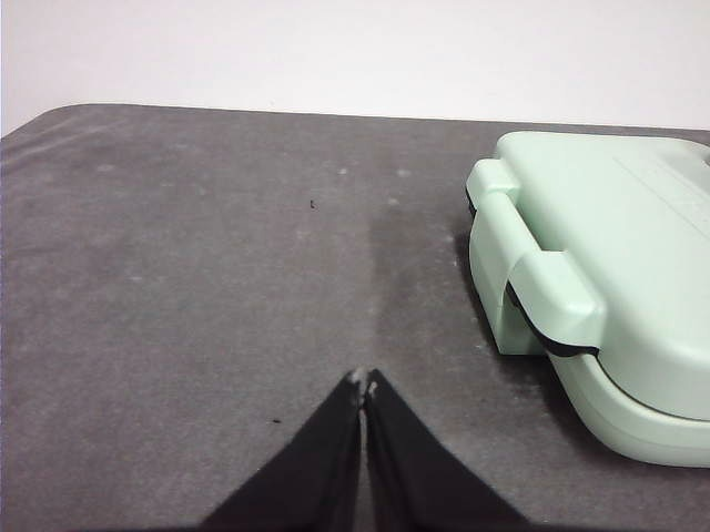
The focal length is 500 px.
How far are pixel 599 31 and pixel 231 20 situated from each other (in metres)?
0.466

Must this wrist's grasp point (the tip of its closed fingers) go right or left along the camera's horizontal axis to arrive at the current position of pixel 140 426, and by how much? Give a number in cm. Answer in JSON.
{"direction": "left", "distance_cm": 11.1}

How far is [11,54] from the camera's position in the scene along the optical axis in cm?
63.9

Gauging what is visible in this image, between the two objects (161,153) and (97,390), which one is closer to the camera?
(97,390)

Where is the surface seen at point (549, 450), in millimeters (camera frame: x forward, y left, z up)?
(249, -92, -91)

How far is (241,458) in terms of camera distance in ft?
0.781

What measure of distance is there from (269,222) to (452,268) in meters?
0.160

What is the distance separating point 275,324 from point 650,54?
0.638 m

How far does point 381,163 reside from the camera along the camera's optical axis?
1.823 ft

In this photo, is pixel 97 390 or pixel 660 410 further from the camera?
pixel 97 390

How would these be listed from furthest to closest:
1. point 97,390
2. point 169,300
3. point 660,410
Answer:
point 169,300, point 97,390, point 660,410

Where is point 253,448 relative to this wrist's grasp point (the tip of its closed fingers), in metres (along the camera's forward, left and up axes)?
(0.120, 0.054, -0.058)

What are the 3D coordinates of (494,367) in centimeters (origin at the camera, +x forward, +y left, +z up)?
(29.6, -7.7, -5.9)

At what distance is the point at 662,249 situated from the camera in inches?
9.63

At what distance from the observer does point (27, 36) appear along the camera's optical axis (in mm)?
627

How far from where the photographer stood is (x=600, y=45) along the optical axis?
658 millimetres

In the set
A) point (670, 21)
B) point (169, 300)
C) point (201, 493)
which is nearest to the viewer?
point (201, 493)

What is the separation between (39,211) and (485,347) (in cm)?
37.8

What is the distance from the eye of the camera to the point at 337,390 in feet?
0.350

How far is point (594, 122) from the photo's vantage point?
0.712 m

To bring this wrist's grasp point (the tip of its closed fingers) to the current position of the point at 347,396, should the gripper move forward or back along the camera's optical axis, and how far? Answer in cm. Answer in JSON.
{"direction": "back", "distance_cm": 2.0}

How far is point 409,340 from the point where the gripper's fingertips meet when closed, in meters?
0.192

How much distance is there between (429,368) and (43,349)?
0.728 feet

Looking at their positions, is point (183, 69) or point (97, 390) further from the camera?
point (183, 69)

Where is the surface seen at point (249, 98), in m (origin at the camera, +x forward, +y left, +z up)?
(0.678, 0.153, 0.227)

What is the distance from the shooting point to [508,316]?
0.931 feet

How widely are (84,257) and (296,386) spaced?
0.204 m
